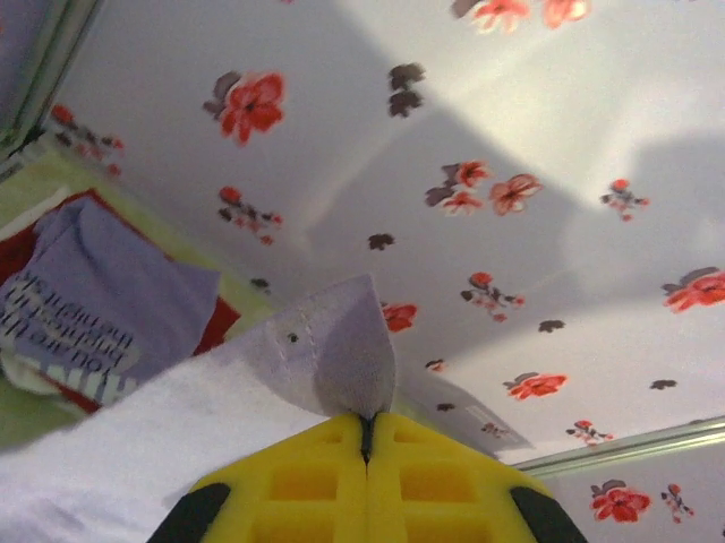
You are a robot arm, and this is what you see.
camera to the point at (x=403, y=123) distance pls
Roughly 55.5 centimetres.
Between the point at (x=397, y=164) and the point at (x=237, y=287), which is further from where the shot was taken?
The point at (x=237, y=287).
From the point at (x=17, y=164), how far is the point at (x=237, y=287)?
Roughly 33.4 centimetres.
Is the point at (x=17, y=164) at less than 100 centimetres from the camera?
Yes.
